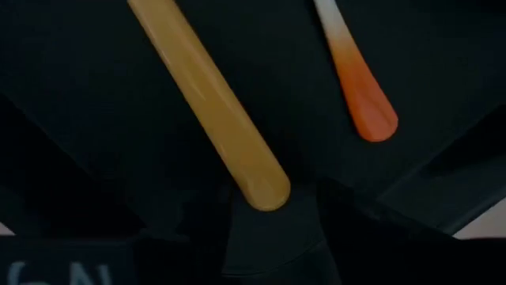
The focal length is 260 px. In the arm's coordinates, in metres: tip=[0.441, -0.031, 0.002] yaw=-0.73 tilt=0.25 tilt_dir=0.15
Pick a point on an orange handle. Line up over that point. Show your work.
Orange handle: at (254, 166)
Going straight down, the gripper lands at: (278, 189)
Error right in the image: about -0.013 m
Error up in the image: about 0.014 m
Image right, in the arm's axes = (cos(yaw), sin(yaw)) = (cos(-0.73), sin(-0.73)) = (0.745, -0.667)
Image up, in the arm's axes = (-sin(yaw), cos(yaw)) = (0.667, 0.745)
Move = error right * image right + error up * image up = -0.013 * (0.745, -0.667) + 0.014 * (0.667, 0.745) = (0.000, 0.019) m
Target = tip + move = (0.441, -0.031) + (0.000, 0.019) = (0.441, -0.012) m
Distance to move = sqrt(0.000^2 + 0.019^2) = 0.019 m
Already lined up (within 0.02 m)? 0.019 < 0.02, so yes
